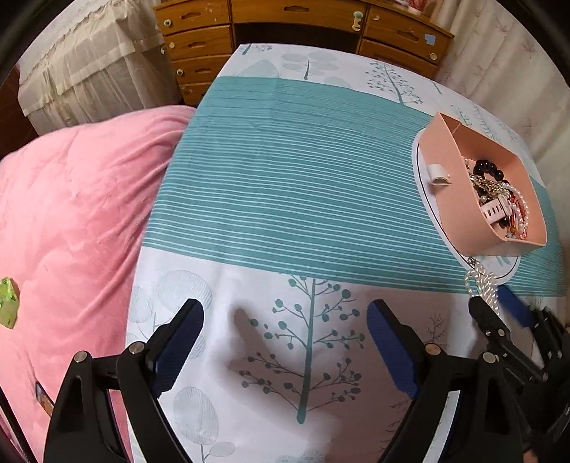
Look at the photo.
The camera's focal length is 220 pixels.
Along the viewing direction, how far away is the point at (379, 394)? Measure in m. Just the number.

0.12

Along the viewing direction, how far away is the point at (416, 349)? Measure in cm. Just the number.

7

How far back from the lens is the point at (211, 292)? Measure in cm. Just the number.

14

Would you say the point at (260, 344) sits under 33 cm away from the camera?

Yes

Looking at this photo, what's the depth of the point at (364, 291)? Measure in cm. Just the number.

15

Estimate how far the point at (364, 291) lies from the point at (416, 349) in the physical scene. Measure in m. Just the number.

0.08

